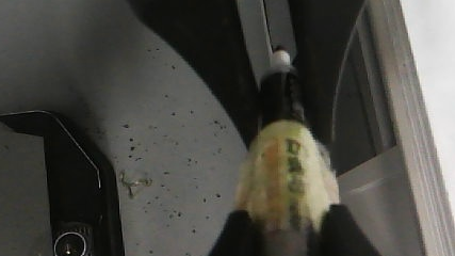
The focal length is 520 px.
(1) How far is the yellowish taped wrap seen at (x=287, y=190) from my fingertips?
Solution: 1.4 cm
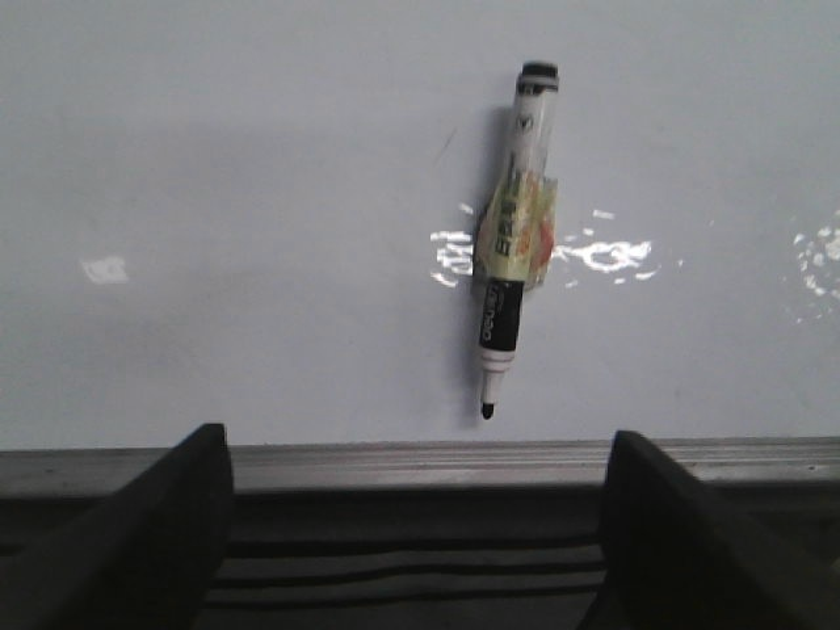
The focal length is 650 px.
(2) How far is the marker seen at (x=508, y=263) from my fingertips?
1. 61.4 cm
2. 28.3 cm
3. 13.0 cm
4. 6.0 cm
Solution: 3
